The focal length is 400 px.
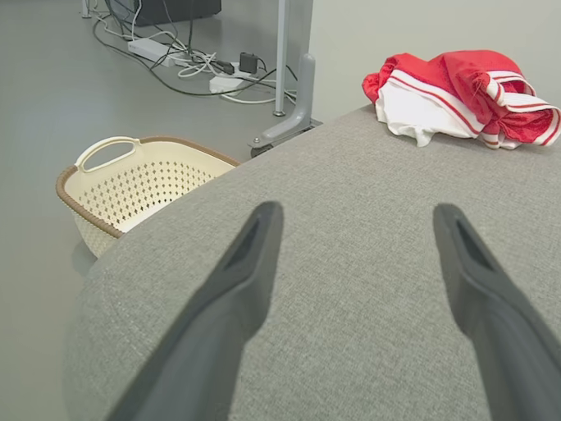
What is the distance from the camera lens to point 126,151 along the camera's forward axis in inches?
32.48

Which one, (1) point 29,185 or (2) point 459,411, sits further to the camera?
(1) point 29,185

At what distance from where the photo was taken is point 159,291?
0.865 feet

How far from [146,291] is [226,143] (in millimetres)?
1016

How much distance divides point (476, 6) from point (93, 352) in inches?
31.31

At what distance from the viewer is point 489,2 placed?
0.672 m

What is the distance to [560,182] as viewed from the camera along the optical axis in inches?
12.92

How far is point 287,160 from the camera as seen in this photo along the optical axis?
373 millimetres

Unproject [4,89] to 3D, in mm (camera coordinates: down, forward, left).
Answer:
(-415, 1534, 920)

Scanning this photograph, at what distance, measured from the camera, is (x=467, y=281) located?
0.237ft

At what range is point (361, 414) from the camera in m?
0.193

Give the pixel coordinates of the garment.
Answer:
(463,99)

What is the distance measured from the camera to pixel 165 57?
5.639 feet

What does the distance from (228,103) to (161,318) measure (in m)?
1.279

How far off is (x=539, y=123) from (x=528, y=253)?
0.199 meters

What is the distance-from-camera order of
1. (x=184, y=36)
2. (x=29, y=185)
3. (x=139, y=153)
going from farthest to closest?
(x=184, y=36) → (x=29, y=185) → (x=139, y=153)

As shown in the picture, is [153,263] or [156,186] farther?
[156,186]

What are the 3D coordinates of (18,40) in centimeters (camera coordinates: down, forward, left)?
(-72.4, 189.4, 109.5)

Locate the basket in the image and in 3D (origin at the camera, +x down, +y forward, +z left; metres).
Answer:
[129, 182], at (-0.054, 0.826, 0.274)
